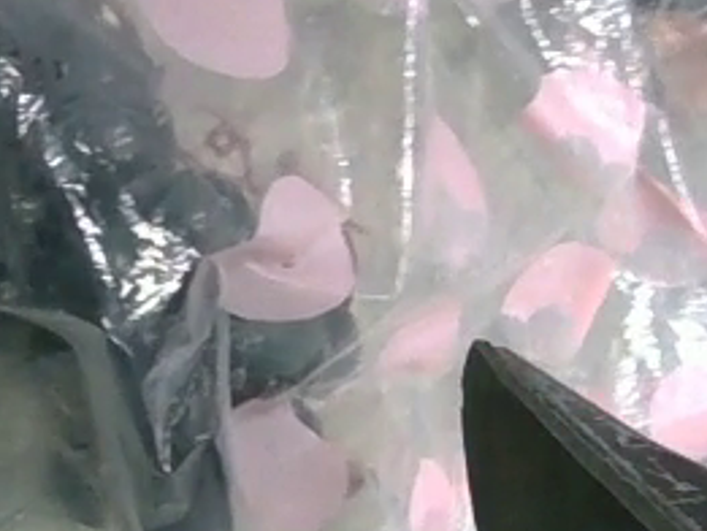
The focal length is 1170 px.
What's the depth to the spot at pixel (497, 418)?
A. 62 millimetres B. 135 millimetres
B
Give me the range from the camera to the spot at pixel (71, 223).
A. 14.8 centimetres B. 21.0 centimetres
A
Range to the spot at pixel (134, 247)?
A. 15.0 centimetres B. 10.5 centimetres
A
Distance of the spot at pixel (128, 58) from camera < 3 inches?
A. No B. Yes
A
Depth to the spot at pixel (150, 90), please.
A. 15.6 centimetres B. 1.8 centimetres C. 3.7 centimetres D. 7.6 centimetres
A
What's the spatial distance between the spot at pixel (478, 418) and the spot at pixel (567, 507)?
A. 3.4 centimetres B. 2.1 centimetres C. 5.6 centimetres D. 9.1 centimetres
A
